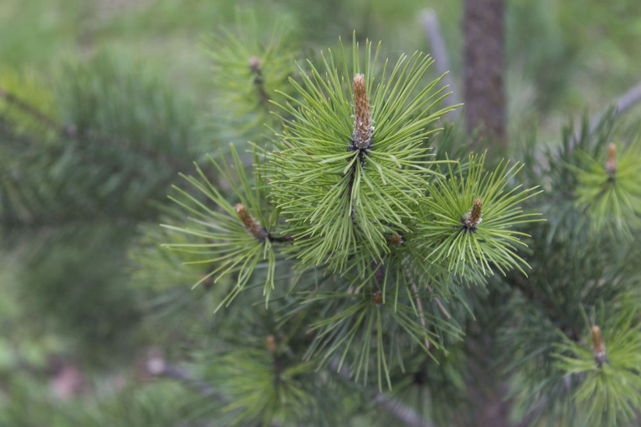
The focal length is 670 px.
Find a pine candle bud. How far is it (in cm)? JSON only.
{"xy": [361, 115], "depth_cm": 40.3}
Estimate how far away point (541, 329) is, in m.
0.543
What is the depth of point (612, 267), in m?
0.596
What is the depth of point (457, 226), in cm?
43.6
